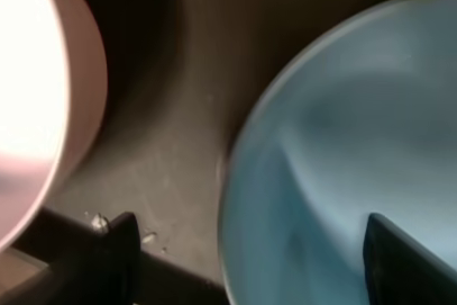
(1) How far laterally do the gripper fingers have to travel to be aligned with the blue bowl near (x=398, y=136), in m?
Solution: right 0.054 meters
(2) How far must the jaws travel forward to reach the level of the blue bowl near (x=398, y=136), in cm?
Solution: 4.4 centimeters
